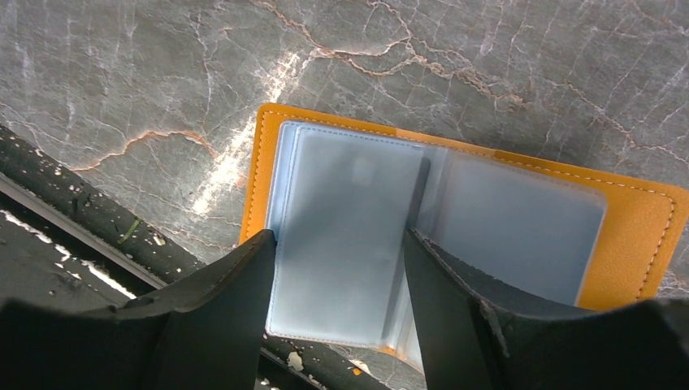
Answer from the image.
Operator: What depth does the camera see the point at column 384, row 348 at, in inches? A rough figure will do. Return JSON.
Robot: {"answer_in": 6}
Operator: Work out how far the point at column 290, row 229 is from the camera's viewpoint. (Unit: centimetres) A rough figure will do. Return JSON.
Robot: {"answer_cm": 14}
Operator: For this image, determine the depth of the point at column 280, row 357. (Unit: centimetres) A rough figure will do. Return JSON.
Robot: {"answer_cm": 19}
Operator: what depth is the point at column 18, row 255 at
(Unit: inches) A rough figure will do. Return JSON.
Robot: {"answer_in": 7}
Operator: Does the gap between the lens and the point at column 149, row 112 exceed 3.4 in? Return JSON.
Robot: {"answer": true}
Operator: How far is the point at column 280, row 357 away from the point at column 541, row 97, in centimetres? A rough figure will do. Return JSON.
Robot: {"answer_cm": 18}
